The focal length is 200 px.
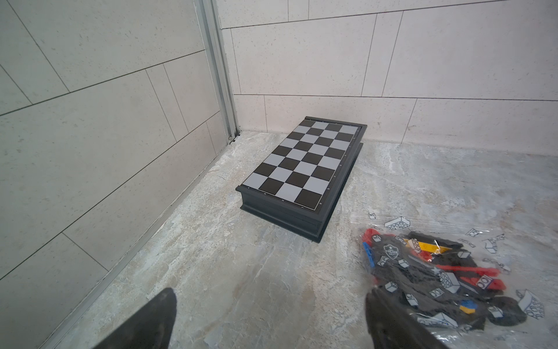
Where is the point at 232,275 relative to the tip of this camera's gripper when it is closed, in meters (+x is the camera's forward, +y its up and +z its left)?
(0.131, -0.046, 0.041)

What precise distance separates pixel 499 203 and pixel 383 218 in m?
0.160

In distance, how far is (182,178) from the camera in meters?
0.408

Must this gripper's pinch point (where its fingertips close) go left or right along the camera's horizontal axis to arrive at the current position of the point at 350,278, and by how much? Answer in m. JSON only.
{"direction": "right", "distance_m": 0.087}

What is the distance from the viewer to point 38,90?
8.16 inches

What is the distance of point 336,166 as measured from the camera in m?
0.292

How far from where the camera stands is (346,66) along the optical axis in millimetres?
375

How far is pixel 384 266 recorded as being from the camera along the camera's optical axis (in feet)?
0.618

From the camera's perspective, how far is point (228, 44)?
16.71 inches

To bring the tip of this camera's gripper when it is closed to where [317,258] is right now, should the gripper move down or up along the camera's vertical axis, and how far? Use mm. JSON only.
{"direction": "down", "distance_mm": 30}

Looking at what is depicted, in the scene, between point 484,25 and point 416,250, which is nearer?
point 416,250

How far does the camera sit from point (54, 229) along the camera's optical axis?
0.234m

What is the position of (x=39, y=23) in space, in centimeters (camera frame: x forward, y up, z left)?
(20.2, 15.8, 23.8)

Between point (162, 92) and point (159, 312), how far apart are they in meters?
0.356

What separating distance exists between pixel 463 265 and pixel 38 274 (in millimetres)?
456

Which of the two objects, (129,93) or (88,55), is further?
(129,93)

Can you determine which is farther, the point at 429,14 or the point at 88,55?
the point at 429,14

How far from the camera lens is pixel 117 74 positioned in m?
0.274

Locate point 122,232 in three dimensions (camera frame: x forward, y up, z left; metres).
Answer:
(0.308, -0.069, 0.232)

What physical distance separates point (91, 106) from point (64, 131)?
0.144 feet

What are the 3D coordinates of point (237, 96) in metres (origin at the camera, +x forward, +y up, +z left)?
(0.486, 0.208, 0.082)

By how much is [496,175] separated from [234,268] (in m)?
0.412

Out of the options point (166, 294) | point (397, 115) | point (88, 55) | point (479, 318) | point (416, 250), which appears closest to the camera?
point (166, 294)

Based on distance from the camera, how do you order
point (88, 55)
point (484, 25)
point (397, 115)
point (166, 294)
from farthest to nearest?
point (397, 115)
point (484, 25)
point (88, 55)
point (166, 294)

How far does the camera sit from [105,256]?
0.289 meters

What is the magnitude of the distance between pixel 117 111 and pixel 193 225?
18.8cm

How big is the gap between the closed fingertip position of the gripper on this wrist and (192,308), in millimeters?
151
